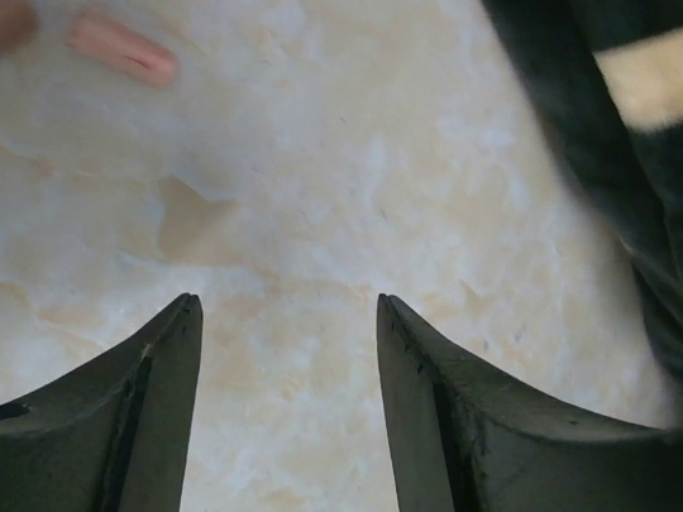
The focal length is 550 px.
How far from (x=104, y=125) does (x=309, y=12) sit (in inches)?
3.30

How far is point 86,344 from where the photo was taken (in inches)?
6.72

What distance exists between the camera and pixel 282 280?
20.8 cm

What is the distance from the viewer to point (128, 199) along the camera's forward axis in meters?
0.169

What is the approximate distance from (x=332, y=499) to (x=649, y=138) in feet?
0.651

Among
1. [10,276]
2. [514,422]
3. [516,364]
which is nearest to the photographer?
[514,422]

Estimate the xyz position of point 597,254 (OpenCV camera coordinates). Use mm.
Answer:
(144, -1, 324)

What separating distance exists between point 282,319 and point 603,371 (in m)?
0.235

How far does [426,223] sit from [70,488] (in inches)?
7.95

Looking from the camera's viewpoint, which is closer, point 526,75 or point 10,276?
point 10,276

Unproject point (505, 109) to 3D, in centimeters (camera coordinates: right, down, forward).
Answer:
(7.5, -6.8, 25.9)

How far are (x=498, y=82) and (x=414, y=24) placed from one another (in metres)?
0.055

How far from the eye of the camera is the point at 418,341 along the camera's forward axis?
0.357 ft

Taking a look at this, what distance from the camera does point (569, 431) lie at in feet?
0.212

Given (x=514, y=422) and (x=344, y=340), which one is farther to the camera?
(x=344, y=340)

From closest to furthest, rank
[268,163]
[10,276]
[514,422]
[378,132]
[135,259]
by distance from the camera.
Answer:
[514,422] → [10,276] → [135,259] → [268,163] → [378,132]

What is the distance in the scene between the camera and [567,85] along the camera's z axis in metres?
0.235

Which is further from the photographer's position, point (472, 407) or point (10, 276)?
point (10, 276)

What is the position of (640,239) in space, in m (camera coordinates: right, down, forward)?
(0.141, -0.008, 0.273)

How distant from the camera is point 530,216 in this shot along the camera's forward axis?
0.284 metres

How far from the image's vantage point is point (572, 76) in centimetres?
22.9

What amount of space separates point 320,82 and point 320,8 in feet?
0.086

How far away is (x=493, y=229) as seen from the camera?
270 millimetres
